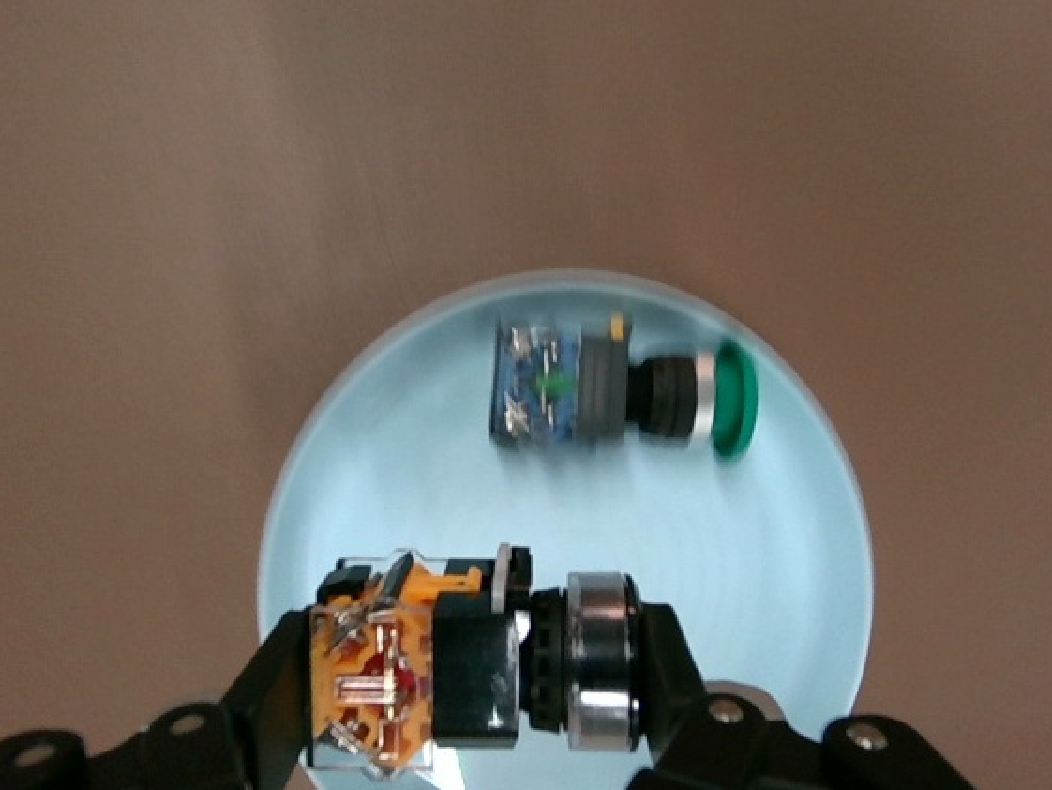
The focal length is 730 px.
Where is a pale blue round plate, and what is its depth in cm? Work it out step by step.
Pixel: (782, 563)
Endpoints: (304, 429), (866, 533)
Size in pixels = √((866 - 304)² + (533 - 429)²) = 572 px
Physical size ≈ 17.6 cm
Depth = focal length × physical size / size in pixels = 730 × 17.6 / 572 = 22.5 cm
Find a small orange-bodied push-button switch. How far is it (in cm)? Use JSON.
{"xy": [464, 663], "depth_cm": 13.9}
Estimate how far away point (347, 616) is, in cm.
14.1
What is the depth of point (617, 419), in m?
0.21
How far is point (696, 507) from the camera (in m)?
0.24
